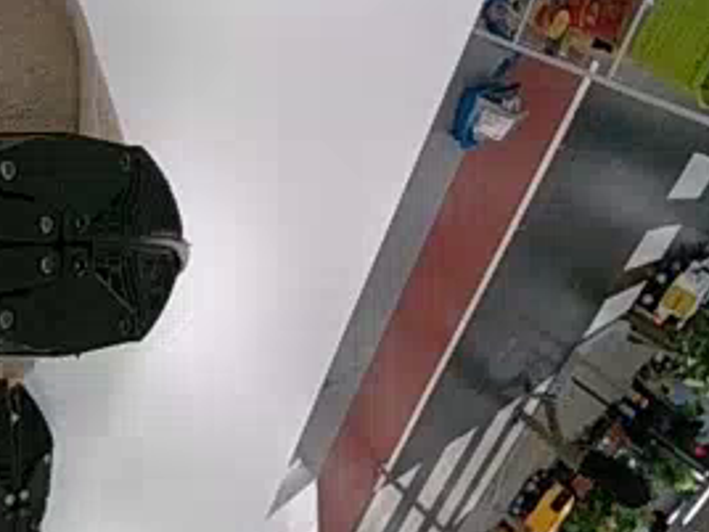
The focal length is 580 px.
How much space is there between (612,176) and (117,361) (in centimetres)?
424.5

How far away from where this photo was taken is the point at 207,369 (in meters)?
0.60

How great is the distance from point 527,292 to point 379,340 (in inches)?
69.31

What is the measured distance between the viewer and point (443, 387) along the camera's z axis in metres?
3.92

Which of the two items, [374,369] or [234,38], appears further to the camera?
[374,369]

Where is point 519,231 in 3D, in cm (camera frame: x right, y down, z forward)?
(99.5, -20.8, 340.3)

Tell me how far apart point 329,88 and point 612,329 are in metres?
7.98

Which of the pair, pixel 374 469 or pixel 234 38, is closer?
pixel 234 38

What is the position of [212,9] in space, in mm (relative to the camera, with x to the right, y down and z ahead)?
(-96, -174, 384)

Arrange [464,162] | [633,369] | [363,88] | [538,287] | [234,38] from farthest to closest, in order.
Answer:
1. [633,369]
2. [538,287]
3. [464,162]
4. [363,88]
5. [234,38]

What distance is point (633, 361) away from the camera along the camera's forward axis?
9.48m

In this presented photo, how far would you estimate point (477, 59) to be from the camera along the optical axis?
206.7cm

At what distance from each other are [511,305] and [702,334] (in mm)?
5794

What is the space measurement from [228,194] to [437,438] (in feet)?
13.98

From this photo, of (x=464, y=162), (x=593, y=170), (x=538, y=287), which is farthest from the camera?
(x=538, y=287)

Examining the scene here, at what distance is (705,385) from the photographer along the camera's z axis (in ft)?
26.91

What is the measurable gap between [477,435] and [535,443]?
119.51 inches

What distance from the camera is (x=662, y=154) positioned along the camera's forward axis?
484.1 centimetres

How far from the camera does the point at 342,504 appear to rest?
12.432 feet

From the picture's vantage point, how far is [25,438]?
443 millimetres

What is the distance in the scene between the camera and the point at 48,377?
457 mm

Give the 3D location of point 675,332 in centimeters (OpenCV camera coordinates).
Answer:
(467.7, 96.3, 817.2)

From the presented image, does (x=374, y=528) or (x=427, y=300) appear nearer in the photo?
(x=427, y=300)
